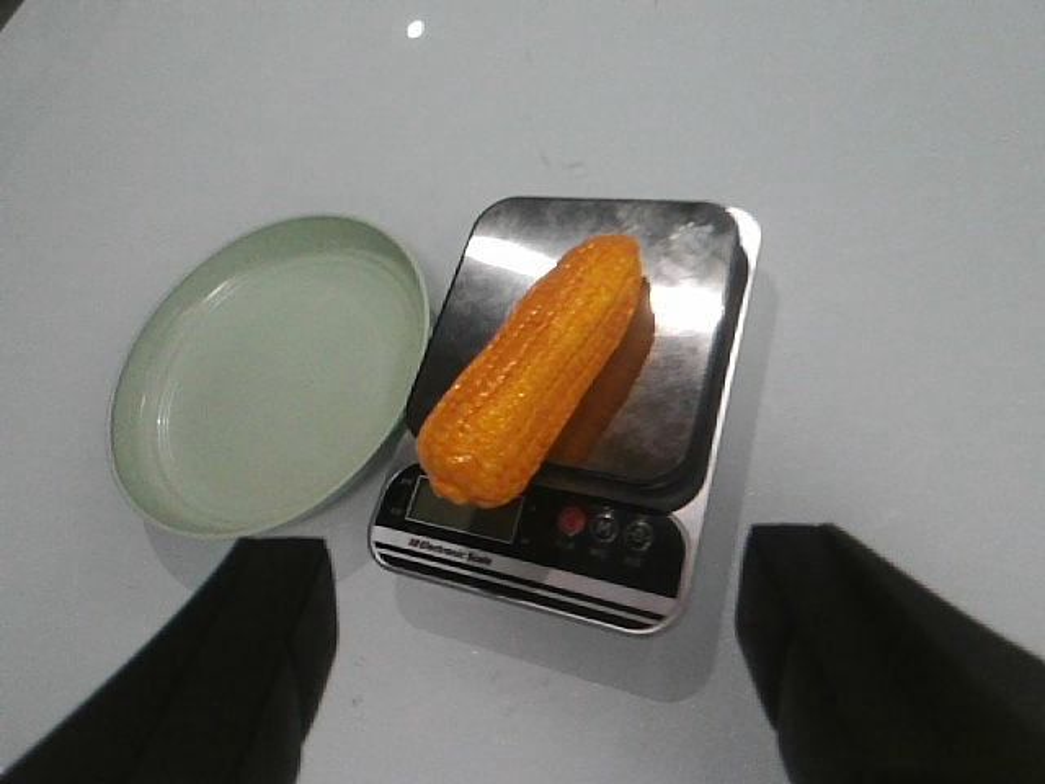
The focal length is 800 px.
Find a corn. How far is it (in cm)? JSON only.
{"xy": [533, 366], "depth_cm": 31.7}
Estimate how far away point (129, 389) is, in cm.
46.2
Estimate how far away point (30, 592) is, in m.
0.45
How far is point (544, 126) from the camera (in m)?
0.49
